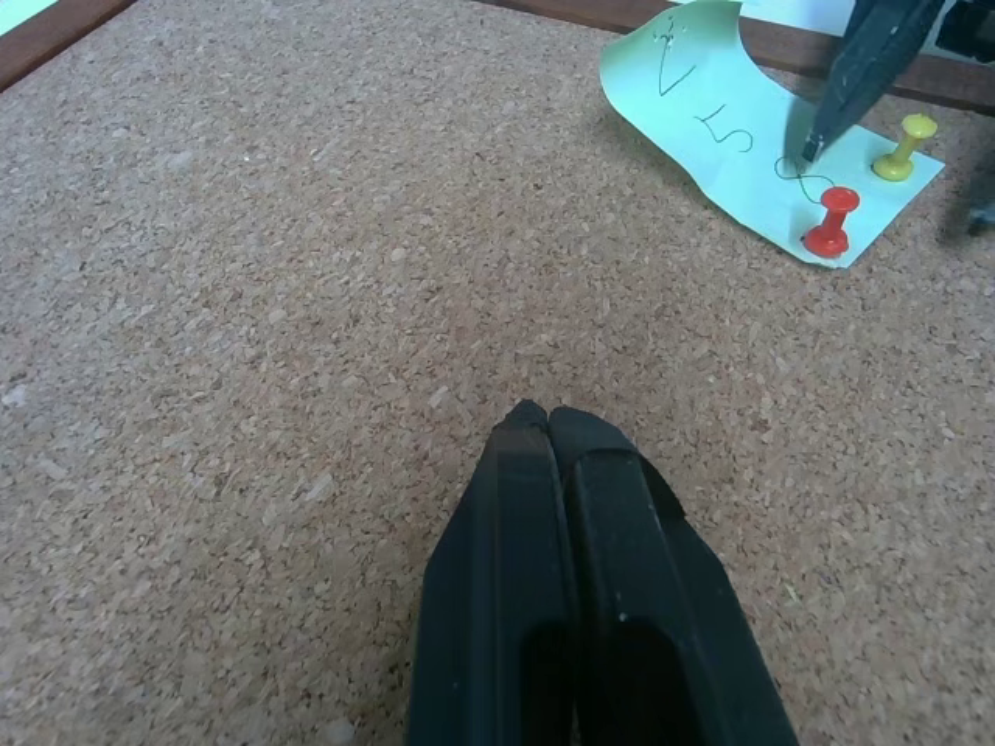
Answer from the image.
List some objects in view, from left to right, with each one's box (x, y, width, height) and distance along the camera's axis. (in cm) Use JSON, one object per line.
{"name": "green paper note", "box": [600, 0, 342, 267], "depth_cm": 14.7}
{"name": "red push pin", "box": [802, 186, 58, 74], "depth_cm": 12.5}
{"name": "yellow push pin", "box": [872, 113, 65, 69], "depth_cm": 13.8}

